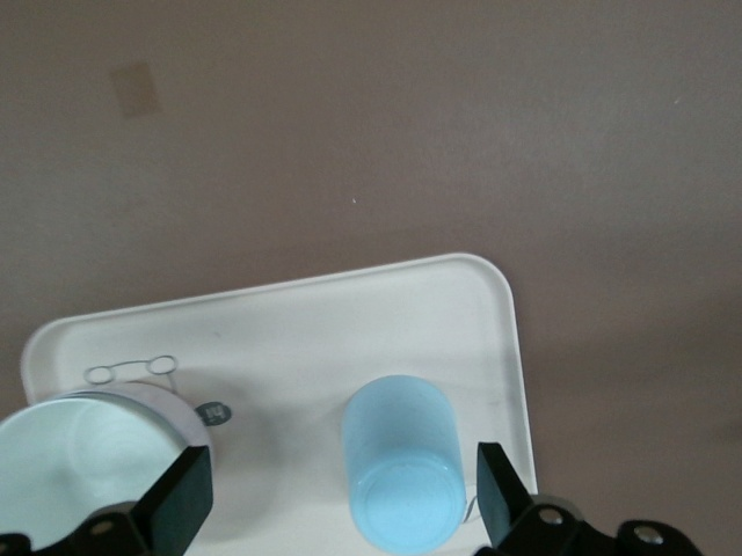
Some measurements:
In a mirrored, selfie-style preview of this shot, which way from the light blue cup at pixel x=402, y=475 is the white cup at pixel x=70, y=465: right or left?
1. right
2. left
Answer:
1
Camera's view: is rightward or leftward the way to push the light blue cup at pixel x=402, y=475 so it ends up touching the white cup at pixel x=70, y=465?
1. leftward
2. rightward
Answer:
1
